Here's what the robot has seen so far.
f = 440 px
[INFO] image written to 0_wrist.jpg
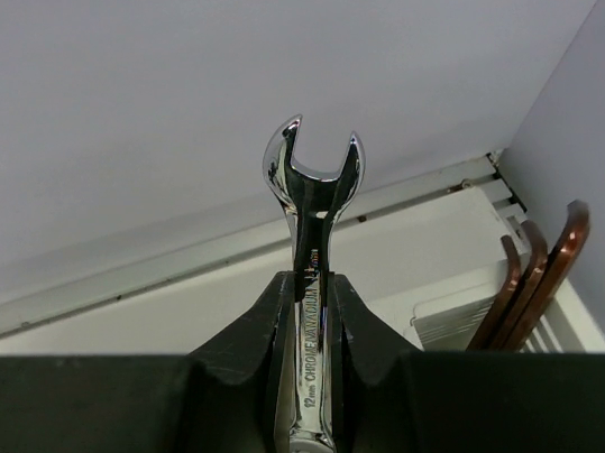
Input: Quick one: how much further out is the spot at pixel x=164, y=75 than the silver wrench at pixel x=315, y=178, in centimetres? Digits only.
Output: 10.2
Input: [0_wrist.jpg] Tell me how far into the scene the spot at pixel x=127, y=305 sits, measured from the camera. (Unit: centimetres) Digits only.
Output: 35.4
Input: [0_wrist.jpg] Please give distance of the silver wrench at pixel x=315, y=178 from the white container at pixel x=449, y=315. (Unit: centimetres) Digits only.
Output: 12.6
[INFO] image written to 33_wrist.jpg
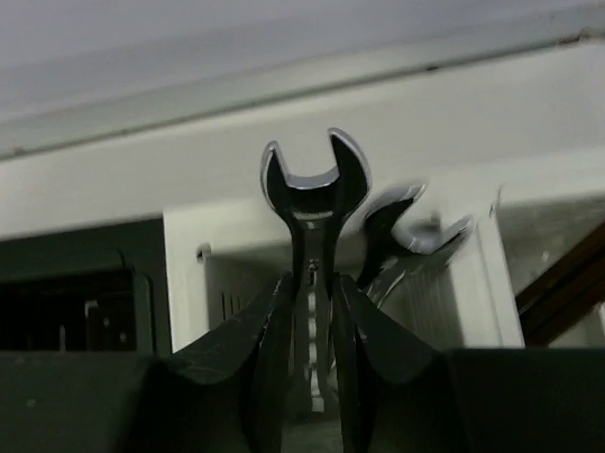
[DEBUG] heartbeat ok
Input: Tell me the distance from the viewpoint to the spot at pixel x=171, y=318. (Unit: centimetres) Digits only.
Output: 13.4
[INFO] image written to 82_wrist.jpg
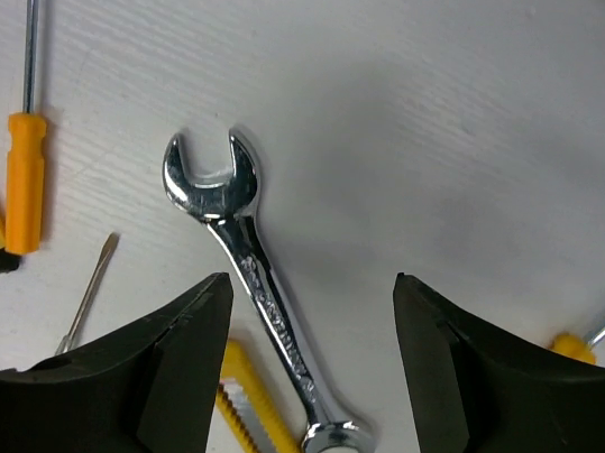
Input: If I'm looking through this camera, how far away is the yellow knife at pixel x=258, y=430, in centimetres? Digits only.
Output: 20.6
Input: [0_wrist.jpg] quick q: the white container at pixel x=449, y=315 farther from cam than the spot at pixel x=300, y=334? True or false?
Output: True.
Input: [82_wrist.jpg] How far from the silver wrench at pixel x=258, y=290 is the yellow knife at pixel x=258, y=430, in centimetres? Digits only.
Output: 7.8
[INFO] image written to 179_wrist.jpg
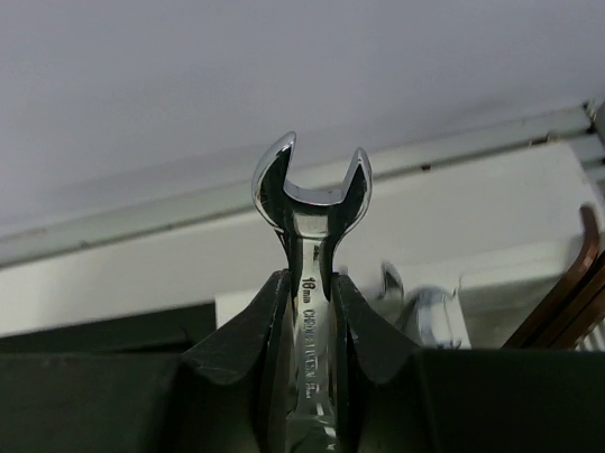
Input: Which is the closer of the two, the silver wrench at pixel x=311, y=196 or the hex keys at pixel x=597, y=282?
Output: silver wrench
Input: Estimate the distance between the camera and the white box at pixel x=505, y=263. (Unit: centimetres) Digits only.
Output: 18.8
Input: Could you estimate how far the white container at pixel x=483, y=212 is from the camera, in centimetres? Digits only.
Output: 33.3
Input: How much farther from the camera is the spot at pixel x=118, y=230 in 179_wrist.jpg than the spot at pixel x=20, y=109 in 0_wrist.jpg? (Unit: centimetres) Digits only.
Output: 14.9
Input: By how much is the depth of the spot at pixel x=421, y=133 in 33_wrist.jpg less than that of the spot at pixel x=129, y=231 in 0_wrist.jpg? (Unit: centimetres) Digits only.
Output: 6.3
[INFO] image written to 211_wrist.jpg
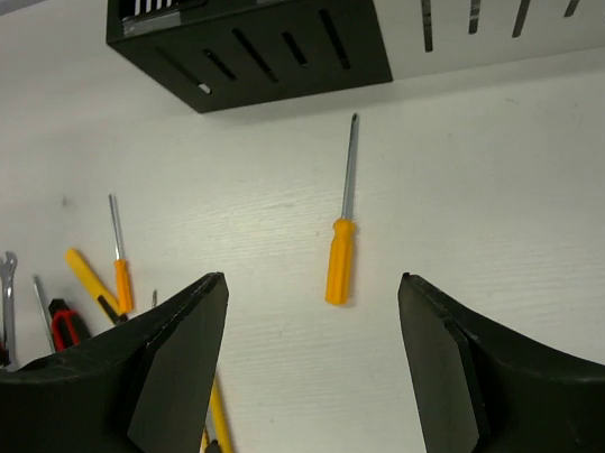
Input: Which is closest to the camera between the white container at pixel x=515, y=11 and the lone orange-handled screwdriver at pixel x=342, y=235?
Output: white container
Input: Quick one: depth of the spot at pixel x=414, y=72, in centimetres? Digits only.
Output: 36.3
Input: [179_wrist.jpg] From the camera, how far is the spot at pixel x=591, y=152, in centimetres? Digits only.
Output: 35.6
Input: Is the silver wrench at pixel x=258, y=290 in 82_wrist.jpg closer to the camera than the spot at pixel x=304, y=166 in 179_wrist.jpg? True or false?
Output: True.
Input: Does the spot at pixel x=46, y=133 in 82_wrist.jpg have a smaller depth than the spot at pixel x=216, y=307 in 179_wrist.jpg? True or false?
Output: True.
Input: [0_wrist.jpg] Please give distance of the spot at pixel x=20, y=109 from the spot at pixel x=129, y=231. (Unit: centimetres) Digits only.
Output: 13.6
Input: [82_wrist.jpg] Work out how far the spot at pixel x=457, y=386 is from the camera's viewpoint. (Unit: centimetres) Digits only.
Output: 8.0
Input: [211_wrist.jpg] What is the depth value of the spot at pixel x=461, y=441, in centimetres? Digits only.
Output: 8.5
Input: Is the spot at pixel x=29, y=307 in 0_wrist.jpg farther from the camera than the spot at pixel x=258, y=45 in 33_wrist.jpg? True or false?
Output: True.
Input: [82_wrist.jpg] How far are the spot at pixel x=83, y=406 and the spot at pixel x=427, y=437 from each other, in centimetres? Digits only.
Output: 7.9
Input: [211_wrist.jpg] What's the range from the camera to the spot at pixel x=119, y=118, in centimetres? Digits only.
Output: 46.2
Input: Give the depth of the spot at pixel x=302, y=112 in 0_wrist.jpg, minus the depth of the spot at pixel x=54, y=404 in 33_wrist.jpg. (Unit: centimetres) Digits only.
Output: 26.5
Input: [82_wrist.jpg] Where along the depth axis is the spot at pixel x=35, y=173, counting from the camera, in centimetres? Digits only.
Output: 14.7
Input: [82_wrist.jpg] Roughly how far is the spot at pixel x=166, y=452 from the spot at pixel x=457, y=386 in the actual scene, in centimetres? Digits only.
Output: 5.7
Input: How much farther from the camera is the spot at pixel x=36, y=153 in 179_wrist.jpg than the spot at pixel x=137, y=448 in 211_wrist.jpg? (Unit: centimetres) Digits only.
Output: 21.6
